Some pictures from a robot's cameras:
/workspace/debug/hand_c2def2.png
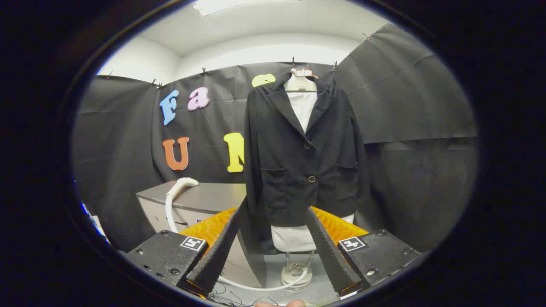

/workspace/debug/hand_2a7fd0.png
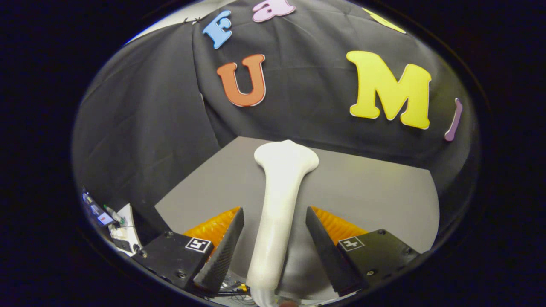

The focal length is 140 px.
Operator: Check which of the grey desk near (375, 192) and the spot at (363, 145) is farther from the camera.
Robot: The spot at (363, 145)
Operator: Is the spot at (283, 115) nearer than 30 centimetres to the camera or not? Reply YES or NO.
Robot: NO
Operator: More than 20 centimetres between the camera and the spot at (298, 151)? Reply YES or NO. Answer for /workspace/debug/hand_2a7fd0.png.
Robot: YES
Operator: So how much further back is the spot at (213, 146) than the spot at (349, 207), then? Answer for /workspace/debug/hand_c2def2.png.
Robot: 50 centimetres
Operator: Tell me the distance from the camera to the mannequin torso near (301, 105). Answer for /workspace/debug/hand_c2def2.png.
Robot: 46 centimetres
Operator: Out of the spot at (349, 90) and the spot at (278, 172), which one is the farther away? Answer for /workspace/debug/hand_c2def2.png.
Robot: The spot at (349, 90)
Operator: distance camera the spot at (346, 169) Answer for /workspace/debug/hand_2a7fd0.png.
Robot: 24 centimetres
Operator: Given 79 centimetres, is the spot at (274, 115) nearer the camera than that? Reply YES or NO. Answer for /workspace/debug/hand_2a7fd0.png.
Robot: YES
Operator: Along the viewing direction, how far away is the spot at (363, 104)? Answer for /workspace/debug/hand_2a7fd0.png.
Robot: 38 centimetres
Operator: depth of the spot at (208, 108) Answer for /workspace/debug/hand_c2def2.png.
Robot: 88 centimetres
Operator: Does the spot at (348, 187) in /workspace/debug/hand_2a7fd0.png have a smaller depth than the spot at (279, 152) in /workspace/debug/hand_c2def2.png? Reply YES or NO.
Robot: YES
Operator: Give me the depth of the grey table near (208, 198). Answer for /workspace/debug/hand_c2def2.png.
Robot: 45 centimetres
